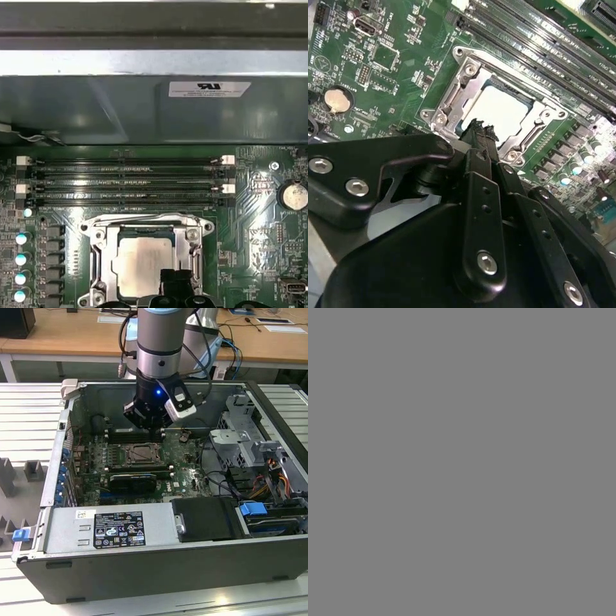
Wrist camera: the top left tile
Query: Planning a pinch grasp on the coin cell battery at (294, 195): how wide is it?
Result: About 2.4 centimetres.
Query: Can you measure the cpu cover at (143, 228) to the motherboard at (265, 242)?
Result: About 9.3 centimetres.
Query: At what distance from the camera does the coin cell battery at (294, 195) appear?
Result: About 21.1 centimetres.
